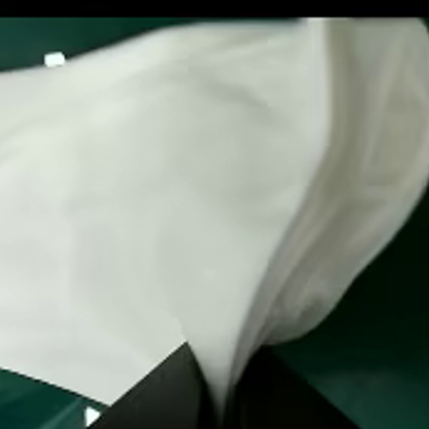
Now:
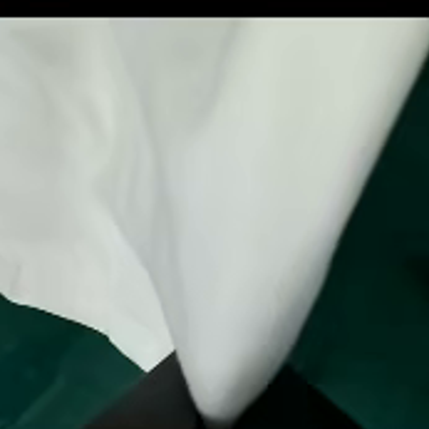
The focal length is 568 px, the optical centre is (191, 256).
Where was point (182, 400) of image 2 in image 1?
on the gripper
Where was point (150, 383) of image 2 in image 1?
on the gripper
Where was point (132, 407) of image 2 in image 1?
on the gripper
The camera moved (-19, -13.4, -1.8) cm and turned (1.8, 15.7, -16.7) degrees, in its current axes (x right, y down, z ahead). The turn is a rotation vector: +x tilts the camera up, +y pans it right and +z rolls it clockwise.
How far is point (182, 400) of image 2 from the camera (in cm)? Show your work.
Match in image 1: it moves with the camera, so can't triangulate
Estimated depth ≈ 11.9 cm
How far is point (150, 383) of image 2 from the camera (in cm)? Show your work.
Match in image 1: it moves with the camera, so can't triangulate
Estimated depth ≈ 12.6 cm
